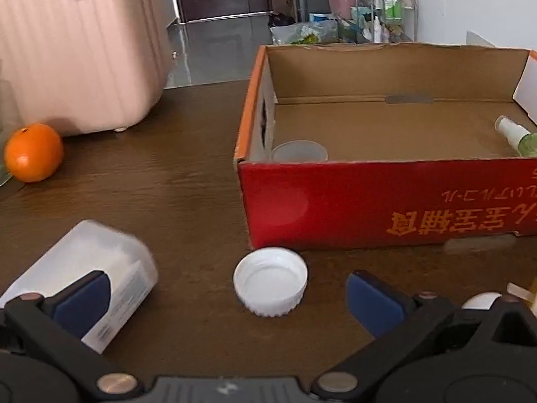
The white round lid at <272, 276> is approximately 0.04 m in width.
Of the white round lid at <272, 276> and the pink suitcase at <64, 5>, the more remote from the camera is the pink suitcase.
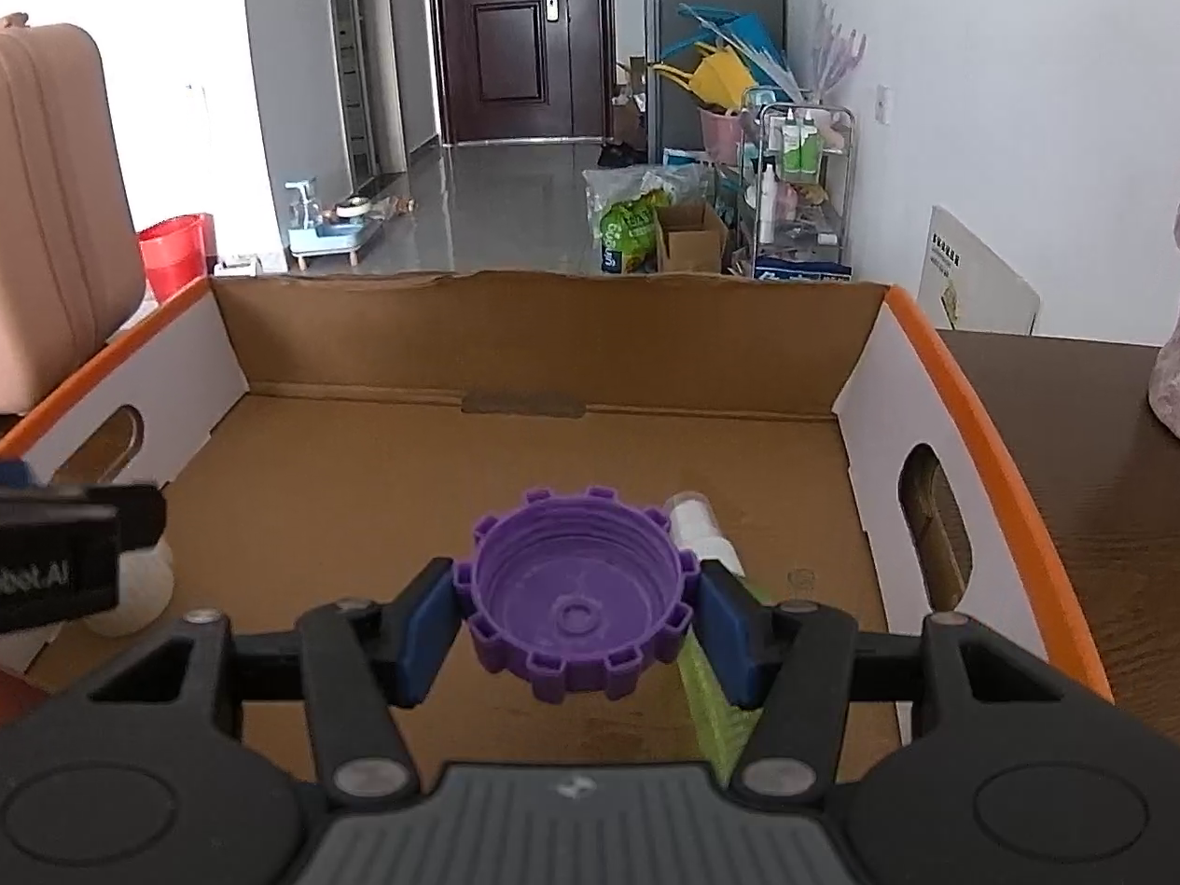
The purple toothed lid at <577, 589> is approximately 0.04 m in width.
Of the cardboard box at <692, 235> and the purple toothed lid at <577, 589>, the more remote from the camera is the cardboard box.
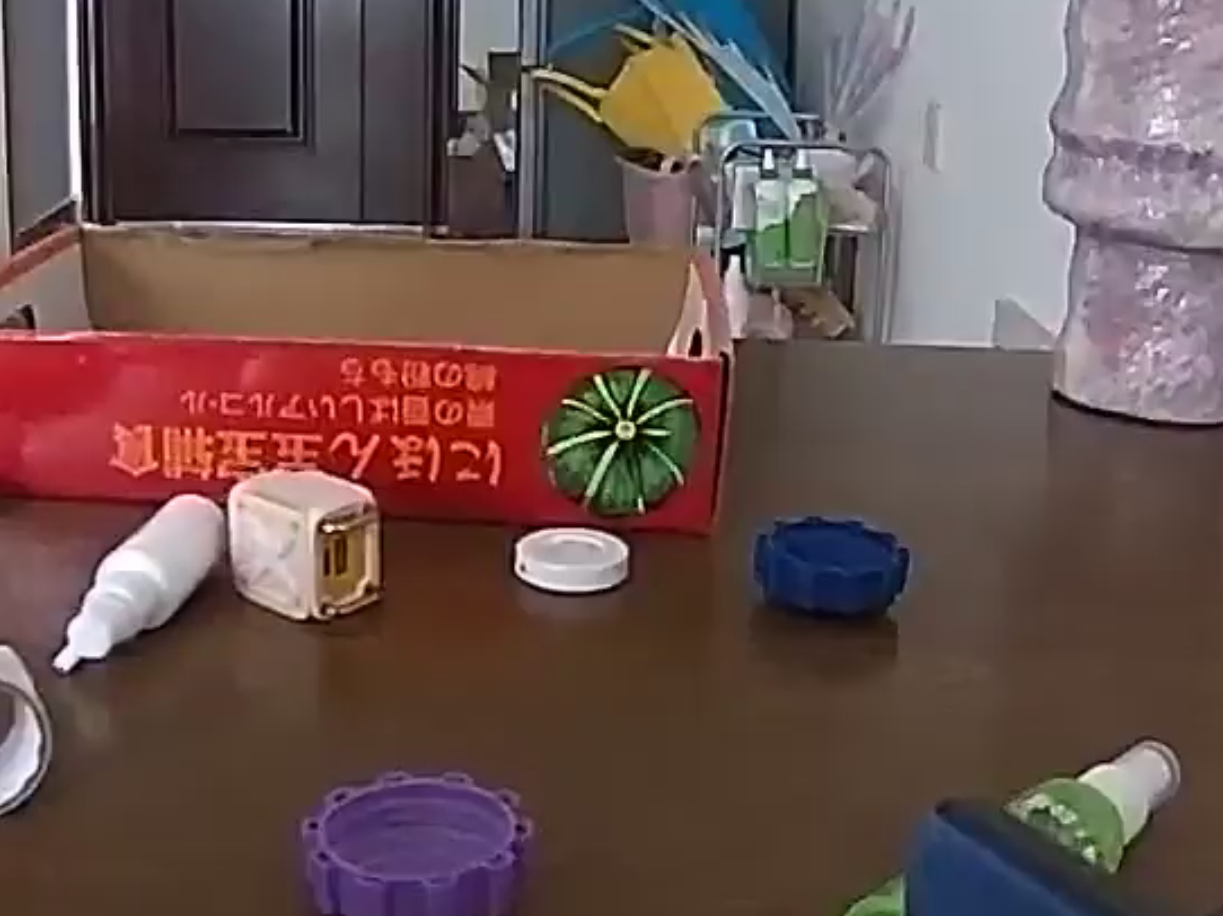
The beige cube at <303, 531> is approximately 0.05 m in width.
Of the beige cube at <303, 531> and the purple cap at <402, 856>, the more remote from the camera is the beige cube.
